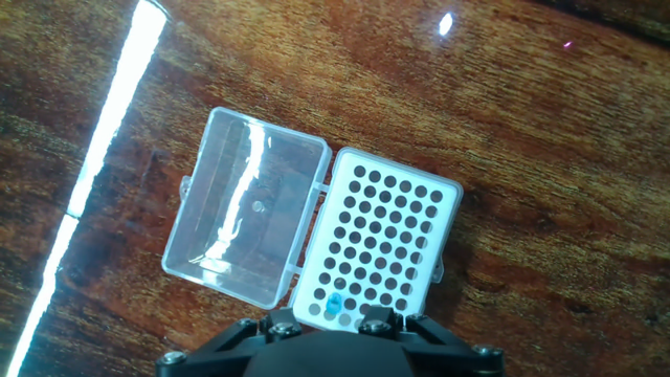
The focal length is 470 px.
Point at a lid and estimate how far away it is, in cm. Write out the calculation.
Pixel: (249, 197)
Edge pixels: (221, 291), (273, 125)
Span in the image = sqrt((273 - 221)^2 + (291 - 125)^2) = 174 px
Actual span ≈ 12.7 cm
Depth = focal length * actual span / span in the image = 470 * 12.7 / 174 = 34.3 cm
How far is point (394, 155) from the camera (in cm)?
36.3
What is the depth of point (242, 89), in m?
0.36
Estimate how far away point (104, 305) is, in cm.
36.7
